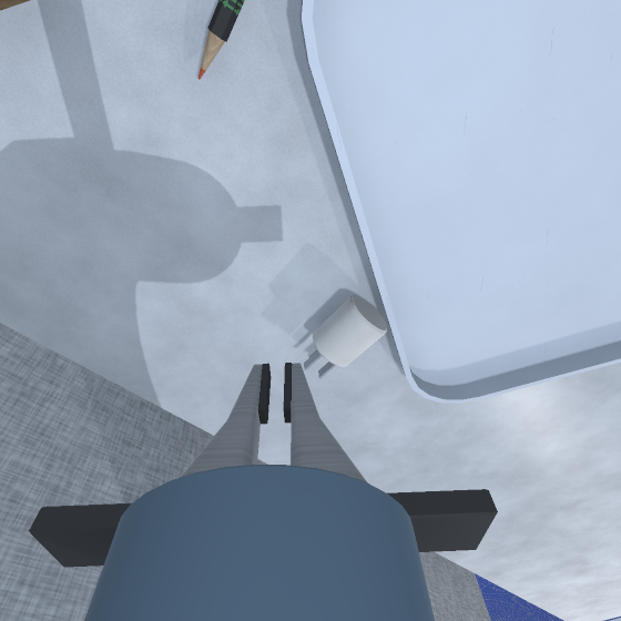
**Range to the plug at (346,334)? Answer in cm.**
23 cm

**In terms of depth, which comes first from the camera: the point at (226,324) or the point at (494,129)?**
The point at (494,129)

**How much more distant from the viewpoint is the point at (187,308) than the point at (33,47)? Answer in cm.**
8 cm

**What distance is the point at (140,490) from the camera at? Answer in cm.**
42 cm

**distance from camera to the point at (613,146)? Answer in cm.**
19 cm

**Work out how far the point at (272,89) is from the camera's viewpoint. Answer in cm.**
17 cm

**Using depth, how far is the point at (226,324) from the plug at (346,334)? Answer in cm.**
8 cm

